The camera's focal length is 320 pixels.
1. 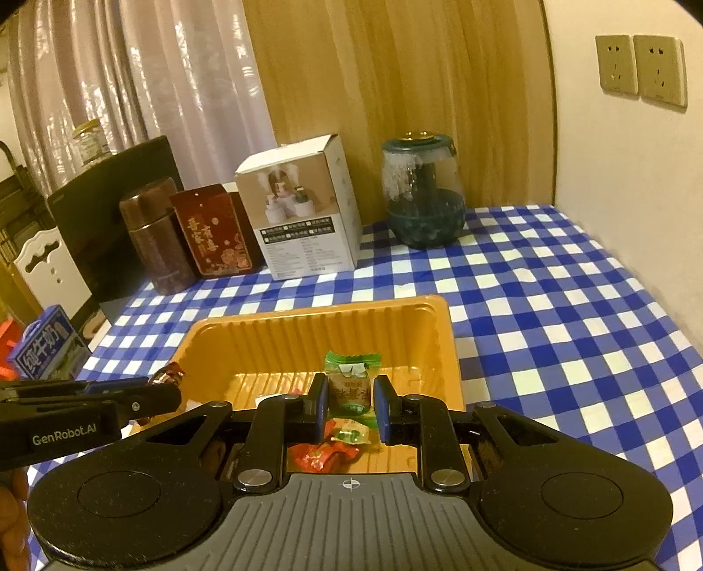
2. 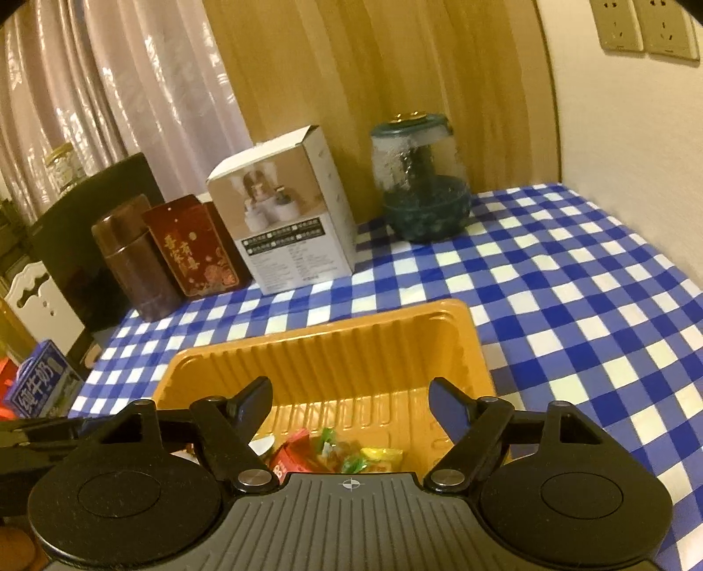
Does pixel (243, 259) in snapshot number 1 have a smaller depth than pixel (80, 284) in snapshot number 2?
yes
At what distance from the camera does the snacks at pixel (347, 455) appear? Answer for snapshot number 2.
8.4 in
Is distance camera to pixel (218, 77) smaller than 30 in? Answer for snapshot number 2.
no
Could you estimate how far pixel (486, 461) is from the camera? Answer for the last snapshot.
2.5 in
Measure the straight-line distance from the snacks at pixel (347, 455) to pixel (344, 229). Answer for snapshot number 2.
11.9 in
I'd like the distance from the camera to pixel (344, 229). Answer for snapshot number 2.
17.2 in
